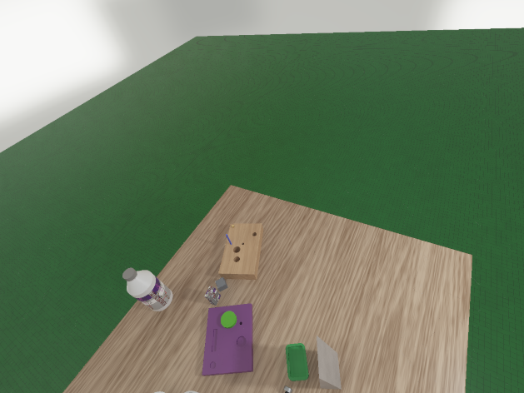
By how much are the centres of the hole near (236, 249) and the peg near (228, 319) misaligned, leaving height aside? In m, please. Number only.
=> 0.200
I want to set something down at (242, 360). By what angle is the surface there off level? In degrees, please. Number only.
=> 0
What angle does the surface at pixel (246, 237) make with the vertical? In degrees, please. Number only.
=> 90
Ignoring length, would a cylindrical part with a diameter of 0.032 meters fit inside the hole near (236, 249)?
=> no
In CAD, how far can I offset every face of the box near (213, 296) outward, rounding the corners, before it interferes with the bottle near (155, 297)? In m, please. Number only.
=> 0.127
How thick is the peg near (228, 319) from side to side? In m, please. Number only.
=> 0.041
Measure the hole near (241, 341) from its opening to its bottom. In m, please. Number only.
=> 0.006
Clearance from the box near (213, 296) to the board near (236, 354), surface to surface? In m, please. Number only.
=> 0.010
